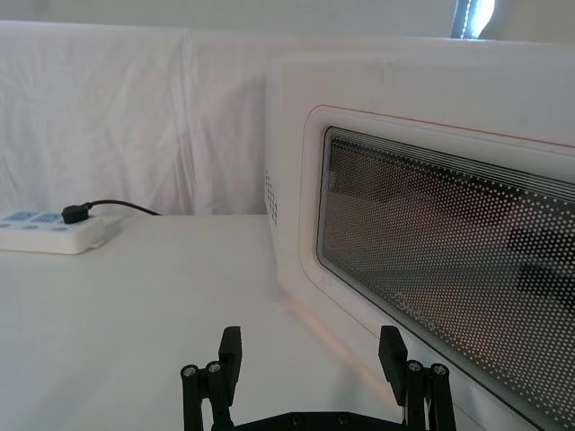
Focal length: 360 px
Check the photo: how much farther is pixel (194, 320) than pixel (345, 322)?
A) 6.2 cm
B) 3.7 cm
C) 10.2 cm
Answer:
A
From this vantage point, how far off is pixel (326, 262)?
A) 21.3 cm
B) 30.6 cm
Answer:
B
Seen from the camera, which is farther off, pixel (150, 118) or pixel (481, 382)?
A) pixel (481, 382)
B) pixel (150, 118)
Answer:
B
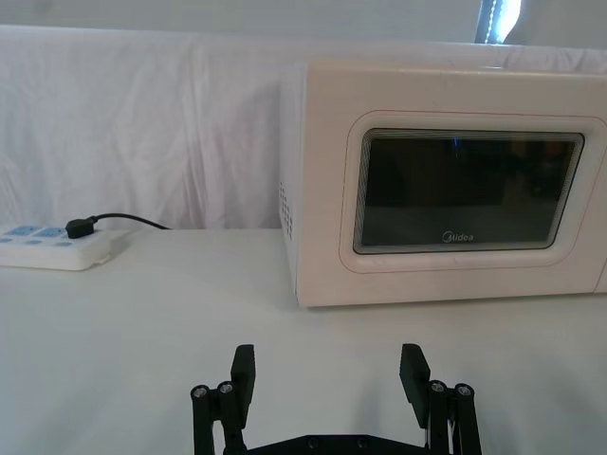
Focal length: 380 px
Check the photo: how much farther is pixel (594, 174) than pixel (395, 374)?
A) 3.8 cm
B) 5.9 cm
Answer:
B
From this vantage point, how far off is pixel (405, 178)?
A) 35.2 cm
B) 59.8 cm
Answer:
A
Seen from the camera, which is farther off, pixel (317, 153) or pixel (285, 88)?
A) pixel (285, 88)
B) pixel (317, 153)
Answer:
A
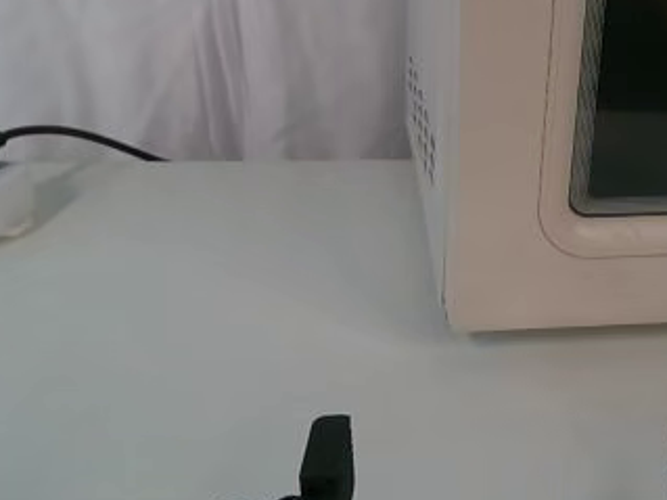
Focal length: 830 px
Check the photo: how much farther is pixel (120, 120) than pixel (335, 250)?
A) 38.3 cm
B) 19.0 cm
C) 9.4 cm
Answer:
B
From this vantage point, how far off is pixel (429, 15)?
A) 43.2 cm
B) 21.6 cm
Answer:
A
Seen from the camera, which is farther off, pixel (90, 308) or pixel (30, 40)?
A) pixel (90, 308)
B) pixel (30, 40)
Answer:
B
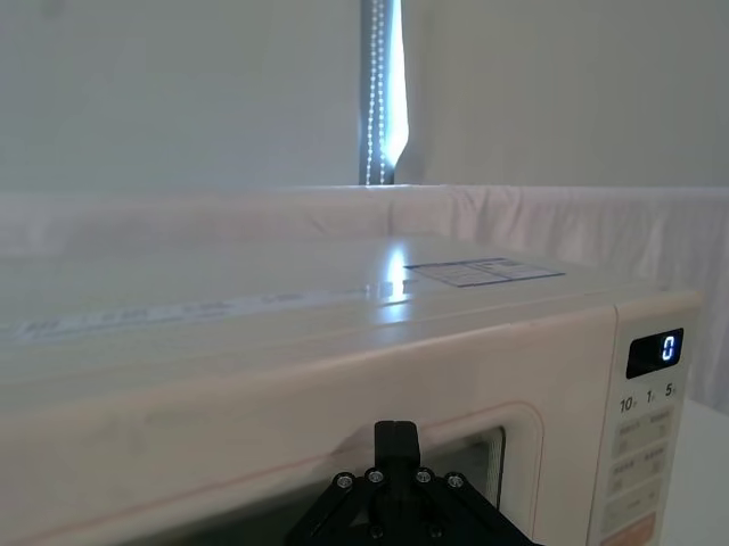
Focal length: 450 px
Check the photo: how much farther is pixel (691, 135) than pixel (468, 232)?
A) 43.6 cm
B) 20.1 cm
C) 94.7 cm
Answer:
A
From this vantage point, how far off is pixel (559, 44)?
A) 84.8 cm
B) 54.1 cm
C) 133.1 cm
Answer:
A
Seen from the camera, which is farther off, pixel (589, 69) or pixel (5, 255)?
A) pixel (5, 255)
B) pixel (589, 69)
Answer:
B
